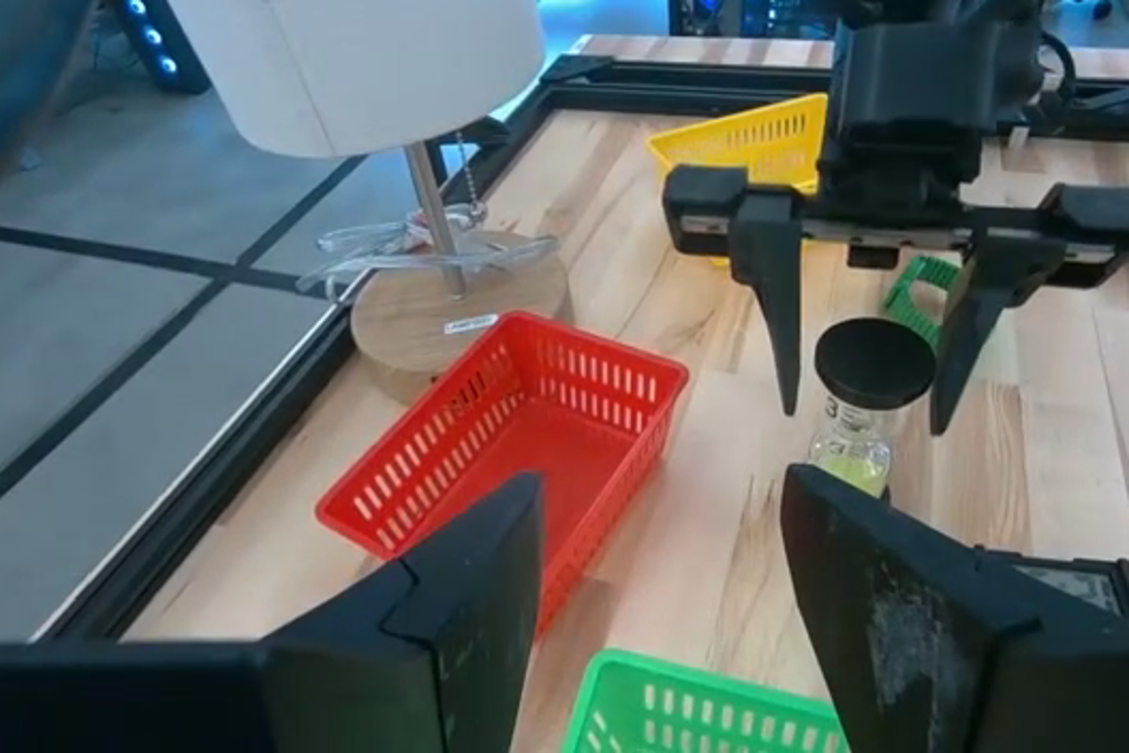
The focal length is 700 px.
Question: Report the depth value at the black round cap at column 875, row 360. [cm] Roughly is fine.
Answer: Approximately 27 centimeters

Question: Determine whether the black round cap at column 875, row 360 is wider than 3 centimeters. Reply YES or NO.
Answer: YES

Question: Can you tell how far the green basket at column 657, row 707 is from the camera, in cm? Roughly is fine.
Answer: Approximately 24 centimeters

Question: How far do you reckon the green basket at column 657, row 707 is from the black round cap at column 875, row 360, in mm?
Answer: Approximately 154 millimeters

